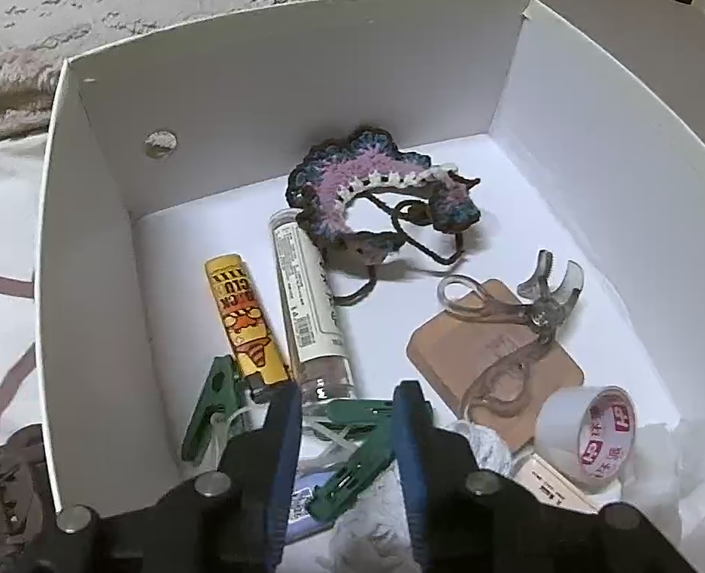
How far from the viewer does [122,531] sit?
0.212 ft

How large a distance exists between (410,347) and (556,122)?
0.164 metres

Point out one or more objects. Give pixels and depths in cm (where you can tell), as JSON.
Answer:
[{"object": "clear tube", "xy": [311, 313]}, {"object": "yellow lighter", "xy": [245, 324], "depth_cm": 21.3}, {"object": "white box", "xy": [101, 185]}, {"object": "clear eyelash curler", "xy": [522, 320]}, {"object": "tape roll", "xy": [594, 425], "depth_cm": 18.1}]

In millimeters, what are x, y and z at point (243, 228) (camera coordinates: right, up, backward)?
(-61, 32, -254)

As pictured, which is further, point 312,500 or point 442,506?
point 312,500

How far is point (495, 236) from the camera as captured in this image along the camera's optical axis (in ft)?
0.873

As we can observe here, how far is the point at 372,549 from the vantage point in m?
0.133

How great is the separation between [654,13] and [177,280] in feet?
2.827

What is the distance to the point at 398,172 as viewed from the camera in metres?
0.266

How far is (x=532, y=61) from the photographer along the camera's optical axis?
24.5 cm

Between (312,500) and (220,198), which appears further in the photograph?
(220,198)

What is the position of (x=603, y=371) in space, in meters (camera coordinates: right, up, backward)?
(0.137, -0.047, -0.223)

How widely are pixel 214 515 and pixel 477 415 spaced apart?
14.6 centimetres

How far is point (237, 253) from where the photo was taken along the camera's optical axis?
0.806 ft

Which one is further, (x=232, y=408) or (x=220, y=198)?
(x=220, y=198)

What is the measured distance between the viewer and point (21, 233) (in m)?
0.230

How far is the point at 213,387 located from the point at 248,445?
0.366 feet

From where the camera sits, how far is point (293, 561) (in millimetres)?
166
